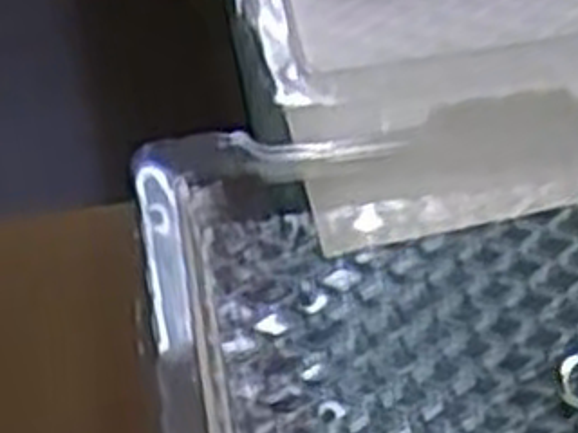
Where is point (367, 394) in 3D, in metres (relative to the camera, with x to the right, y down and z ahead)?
(0.023, 0.052, 0.397)

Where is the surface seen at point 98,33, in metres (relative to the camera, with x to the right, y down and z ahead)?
(-0.121, -0.118, 0.896)

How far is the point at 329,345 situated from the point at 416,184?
0.192ft

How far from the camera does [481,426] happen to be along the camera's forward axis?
38.9 centimetres

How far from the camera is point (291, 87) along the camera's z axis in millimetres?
422

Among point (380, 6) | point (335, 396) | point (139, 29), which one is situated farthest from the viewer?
point (139, 29)

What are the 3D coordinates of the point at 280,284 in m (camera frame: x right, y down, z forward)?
(-0.002, 0.020, 0.413)

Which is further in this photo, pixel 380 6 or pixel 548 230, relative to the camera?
pixel 380 6

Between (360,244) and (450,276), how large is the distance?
31mm

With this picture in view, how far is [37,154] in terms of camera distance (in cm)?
88.5

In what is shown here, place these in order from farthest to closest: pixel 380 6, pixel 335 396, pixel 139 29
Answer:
pixel 139 29 → pixel 380 6 → pixel 335 396

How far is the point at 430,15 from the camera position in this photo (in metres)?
0.473

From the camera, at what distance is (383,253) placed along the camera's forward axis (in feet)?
1.384

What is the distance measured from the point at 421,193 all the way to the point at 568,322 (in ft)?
0.200

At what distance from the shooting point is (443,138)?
1.381 ft

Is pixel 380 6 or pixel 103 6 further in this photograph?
pixel 103 6

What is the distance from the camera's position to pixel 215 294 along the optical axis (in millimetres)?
409

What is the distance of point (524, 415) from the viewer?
0.390m

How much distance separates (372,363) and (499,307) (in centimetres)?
4.2

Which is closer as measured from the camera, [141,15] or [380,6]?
[380,6]

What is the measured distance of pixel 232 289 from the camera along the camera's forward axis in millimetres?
411

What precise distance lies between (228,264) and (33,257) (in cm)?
19.3

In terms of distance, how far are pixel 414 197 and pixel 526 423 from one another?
0.080 metres
